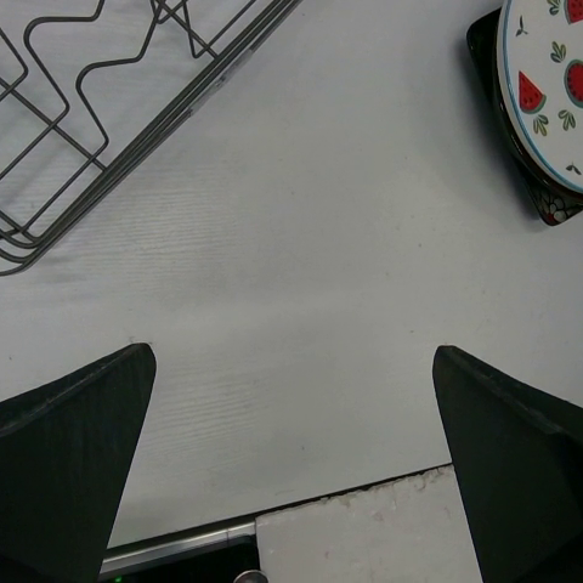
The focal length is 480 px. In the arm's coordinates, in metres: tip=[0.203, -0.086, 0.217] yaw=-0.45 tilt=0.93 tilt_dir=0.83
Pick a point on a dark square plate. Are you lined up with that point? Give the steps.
Dark square plate: at (535, 185)
Where the gripper would land if lowered vertically: (203, 320)
Gap right in the image ≈ 0.276 m
Gap up in the image ≈ 0.113 m
Image right, in the arm's axes = (cos(yaw), sin(yaw)) = (cos(-0.45), sin(-0.45)) = (0.900, -0.435)
Image up, in the arm's axes = (-sin(yaw), cos(yaw)) = (0.435, 0.900)
Move = gap right · image right + gap up · image up = 0.276 · (0.900, -0.435) + 0.113 · (0.435, 0.900) = (0.298, -0.018) m
Goal = tip + move = (0.203, -0.086) + (0.298, -0.018) = (0.501, -0.104) m
Distance to move = √(0.298² + (-0.018)²) = 0.299 m
Lined up (within 0.02 m)? 0.299 ≥ 0.02, so no
